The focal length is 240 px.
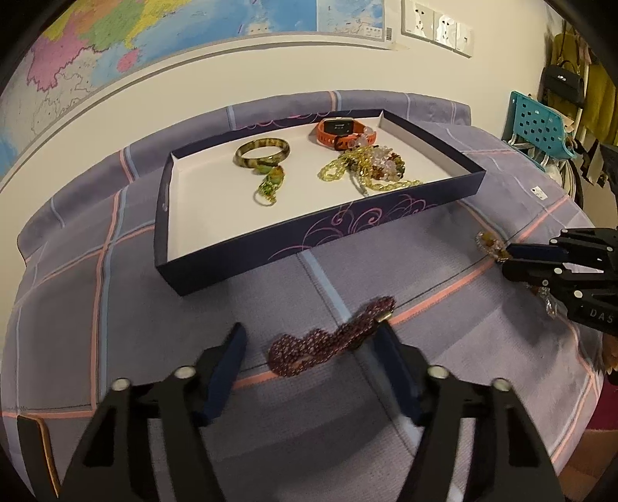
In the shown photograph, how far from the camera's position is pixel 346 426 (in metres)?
0.09

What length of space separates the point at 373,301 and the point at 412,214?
9.2 centimetres

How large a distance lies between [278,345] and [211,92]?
0.35 meters

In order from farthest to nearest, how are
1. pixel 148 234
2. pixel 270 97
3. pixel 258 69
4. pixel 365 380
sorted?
pixel 270 97 > pixel 258 69 > pixel 148 234 > pixel 365 380

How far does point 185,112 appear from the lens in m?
0.26

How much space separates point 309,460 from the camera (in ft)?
0.27

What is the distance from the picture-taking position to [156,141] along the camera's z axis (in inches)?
9.95

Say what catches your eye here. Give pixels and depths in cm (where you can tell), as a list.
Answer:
- orange watch [340,129]: 27.2 cm
- purple beaded bracelet [328,344]
- necklace [489,243]
- dark blue tray [348,232]: 16.4 cm
- green bangle [263,153]
- teal chair [537,124]

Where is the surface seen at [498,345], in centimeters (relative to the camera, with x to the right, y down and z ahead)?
(12.1, 5.0, 11.0)

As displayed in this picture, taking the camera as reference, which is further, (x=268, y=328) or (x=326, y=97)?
(x=326, y=97)

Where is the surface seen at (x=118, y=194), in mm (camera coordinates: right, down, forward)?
(-240, -91, 215)

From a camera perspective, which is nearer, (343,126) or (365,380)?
(365,380)

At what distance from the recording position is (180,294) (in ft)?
0.45

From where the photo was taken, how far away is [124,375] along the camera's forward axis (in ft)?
0.34

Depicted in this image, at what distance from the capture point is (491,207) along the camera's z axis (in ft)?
0.63

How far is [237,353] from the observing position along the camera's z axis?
10.1cm

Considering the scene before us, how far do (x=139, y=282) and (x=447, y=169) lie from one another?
329mm

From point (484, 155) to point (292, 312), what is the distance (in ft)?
1.26
